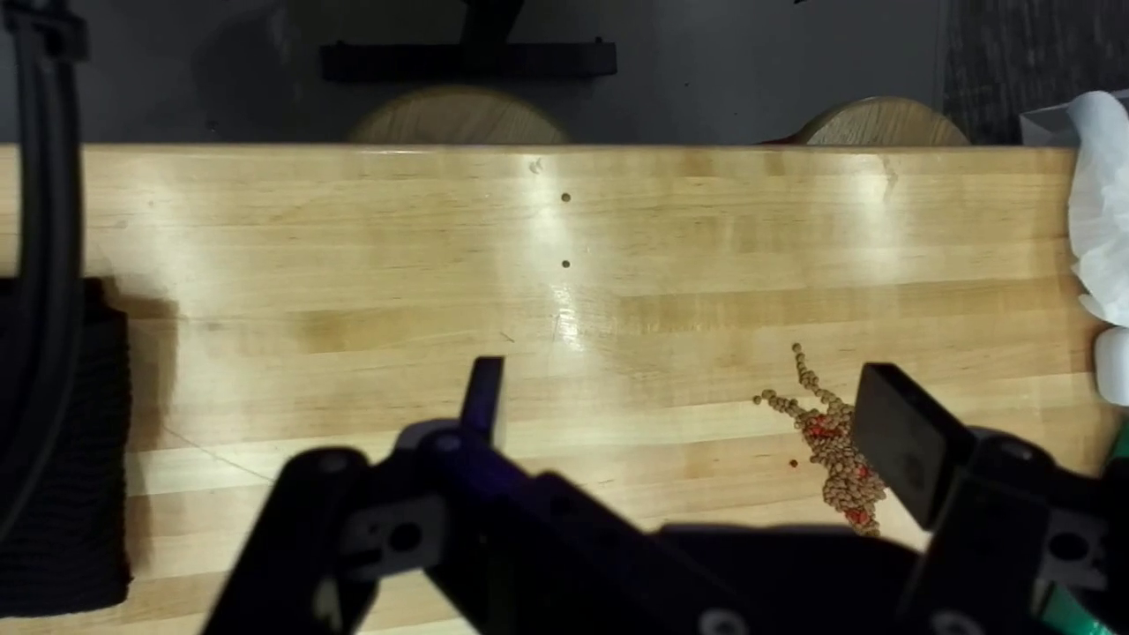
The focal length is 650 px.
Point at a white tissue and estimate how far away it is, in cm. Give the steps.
Pixel: (1099, 192)
Endpoints: (1098, 92), (1098, 317)
Size in pixels = 317 - 92 = 225 px
Physical size ~ 17.0 cm
Distance = focal length * physical size / size in pixels = 650 * 17.0 / 225 = 49.1 cm
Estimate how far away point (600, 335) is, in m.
0.432
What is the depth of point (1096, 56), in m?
1.612
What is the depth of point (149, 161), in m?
0.366
